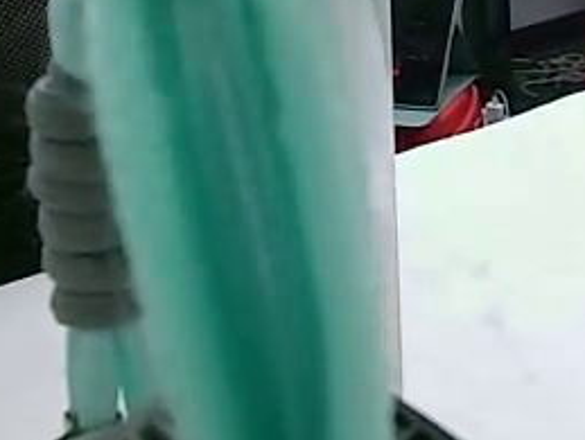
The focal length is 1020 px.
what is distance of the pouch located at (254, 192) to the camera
~9.9 cm.
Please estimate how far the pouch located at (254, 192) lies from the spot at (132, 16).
~2.1 cm.
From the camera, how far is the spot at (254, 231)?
~9.9 cm.
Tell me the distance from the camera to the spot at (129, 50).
~9.9 cm.
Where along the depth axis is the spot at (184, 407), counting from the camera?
~9.9 cm.
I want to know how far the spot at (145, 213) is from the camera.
~9.8 cm.
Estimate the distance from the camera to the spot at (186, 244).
~9.8 cm.
